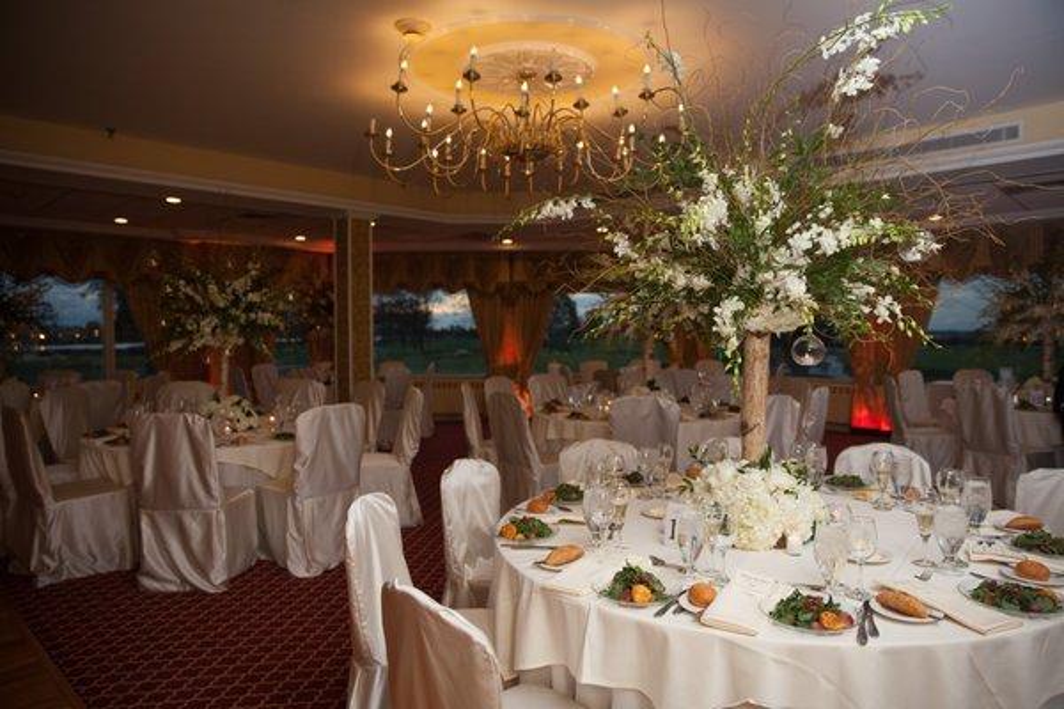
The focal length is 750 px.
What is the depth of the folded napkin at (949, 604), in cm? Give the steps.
Opposite edges: (878, 584), (1021, 624)
Real size: about 40.5 cm
Size in the image = sqrt((1021 - 878)^2 + (624 - 584)^2) = 148 px
Depth = focal length * real size / size in the image = 750 * 40.5 / 148 = 205.2 cm
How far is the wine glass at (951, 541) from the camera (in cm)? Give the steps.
Opposite edges: (951, 504), (951, 570)
Real size: about 20.0 cm
Size in the image = 570 - 504 = 66 px
Depth = focal length * real size / size in the image = 750 * 20.0 / 66 = 227.3 cm
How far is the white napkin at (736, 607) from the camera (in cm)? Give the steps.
Opposite edges: (702, 610), (767, 623)
Real size: about 18.3 cm
Size in the image = sqrt((767 - 702)^2 + (623 - 610)^2) = 66 px
Depth = focal length * real size / size in the image = 750 * 18.3 / 66 = 208.0 cm
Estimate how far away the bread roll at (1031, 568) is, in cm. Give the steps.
Opposite edges: (1013, 566), (1050, 573)
Real size: about 11.5 cm
Size in the image = sqrt((1050 - 1013)^2 + (573 - 566)^2) = 38 px
Depth = focal length * real size / size in the image = 750 * 11.5 / 38 = 227.0 cm
